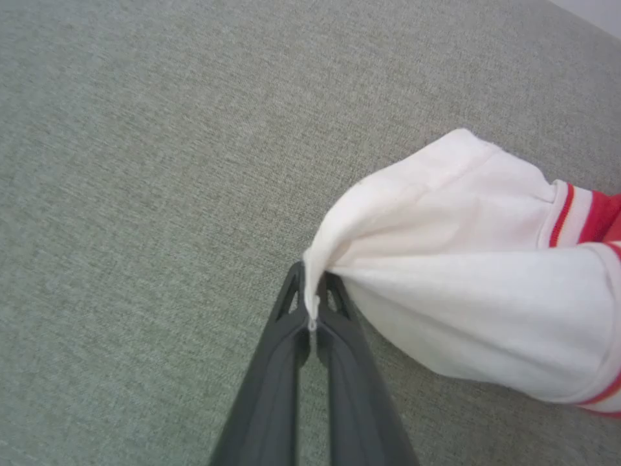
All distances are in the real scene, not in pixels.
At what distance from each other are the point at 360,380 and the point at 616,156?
0.214 meters

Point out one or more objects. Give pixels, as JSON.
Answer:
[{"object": "garment", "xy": [494, 310]}]

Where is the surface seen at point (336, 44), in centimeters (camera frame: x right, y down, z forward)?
(1.5, -11.0, 18.3)

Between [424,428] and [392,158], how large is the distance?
0.113 m

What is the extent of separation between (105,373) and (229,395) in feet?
0.150

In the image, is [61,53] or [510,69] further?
[510,69]

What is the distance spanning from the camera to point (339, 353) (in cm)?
6.9

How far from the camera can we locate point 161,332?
0.122 m

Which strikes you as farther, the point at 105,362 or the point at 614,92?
the point at 614,92

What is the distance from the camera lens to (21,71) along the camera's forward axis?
0.511 feet

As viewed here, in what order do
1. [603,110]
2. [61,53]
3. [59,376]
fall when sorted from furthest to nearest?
1. [603,110]
2. [61,53]
3. [59,376]

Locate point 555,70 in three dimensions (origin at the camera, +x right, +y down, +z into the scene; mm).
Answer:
(167, -111, 204)

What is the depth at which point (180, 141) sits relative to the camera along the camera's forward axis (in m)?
0.146

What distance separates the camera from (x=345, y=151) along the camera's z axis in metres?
0.150

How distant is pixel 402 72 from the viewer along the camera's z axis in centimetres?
17.8

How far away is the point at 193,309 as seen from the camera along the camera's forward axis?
12.4 centimetres

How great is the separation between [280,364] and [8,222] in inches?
5.41

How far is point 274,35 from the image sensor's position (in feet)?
0.597
